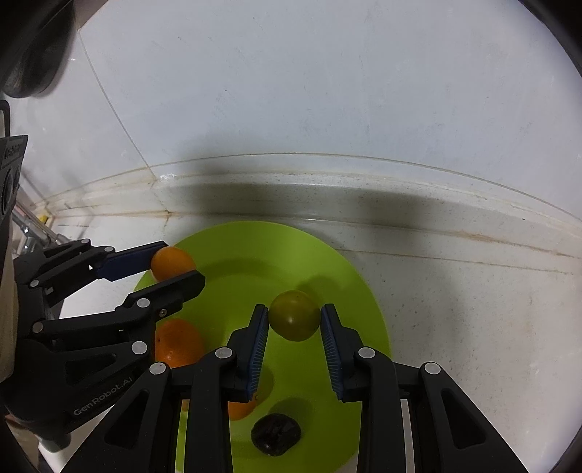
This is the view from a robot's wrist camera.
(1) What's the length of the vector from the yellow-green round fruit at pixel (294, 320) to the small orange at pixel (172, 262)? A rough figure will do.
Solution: 9 cm.
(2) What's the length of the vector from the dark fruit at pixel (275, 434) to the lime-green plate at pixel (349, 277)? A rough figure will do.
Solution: 12 cm.
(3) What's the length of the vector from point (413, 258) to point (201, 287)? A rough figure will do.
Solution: 17 cm.
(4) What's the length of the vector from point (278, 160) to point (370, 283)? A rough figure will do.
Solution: 12 cm.
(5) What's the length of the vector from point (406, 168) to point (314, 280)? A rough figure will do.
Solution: 11 cm.
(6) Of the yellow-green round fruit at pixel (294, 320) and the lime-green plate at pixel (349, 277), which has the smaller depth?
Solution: The yellow-green round fruit.
